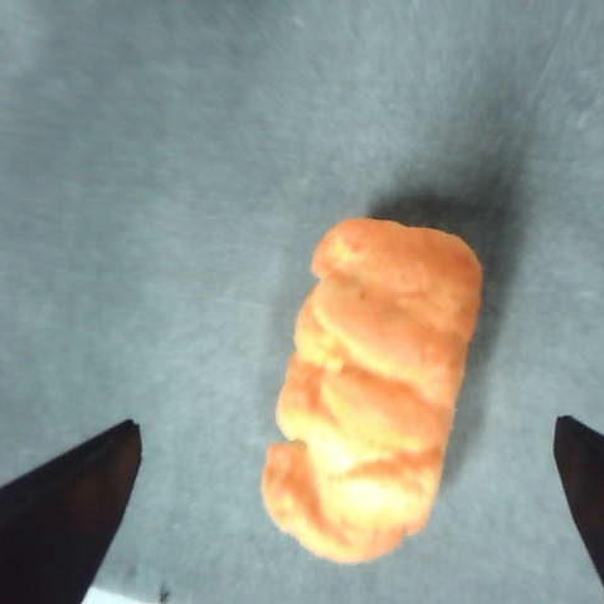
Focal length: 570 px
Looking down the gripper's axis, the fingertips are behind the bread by 3.6 cm.
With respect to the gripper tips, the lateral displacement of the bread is 0.7 cm right.
